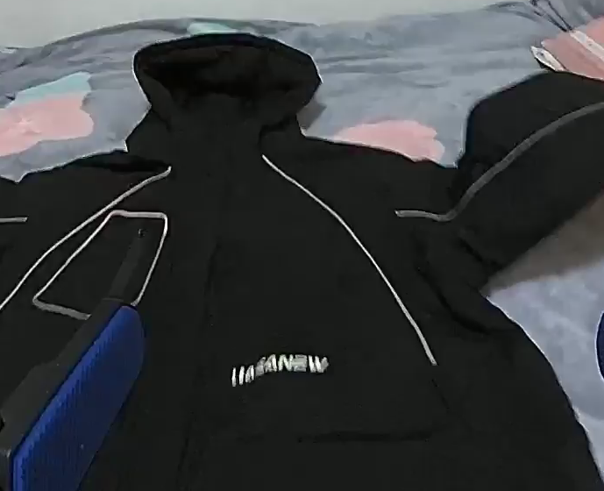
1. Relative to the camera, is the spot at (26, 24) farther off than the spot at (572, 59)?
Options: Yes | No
Yes
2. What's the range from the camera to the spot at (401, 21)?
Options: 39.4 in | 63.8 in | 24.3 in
39.4 in
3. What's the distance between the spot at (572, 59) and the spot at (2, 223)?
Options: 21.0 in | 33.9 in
33.9 in
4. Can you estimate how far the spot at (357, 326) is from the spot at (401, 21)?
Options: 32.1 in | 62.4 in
32.1 in
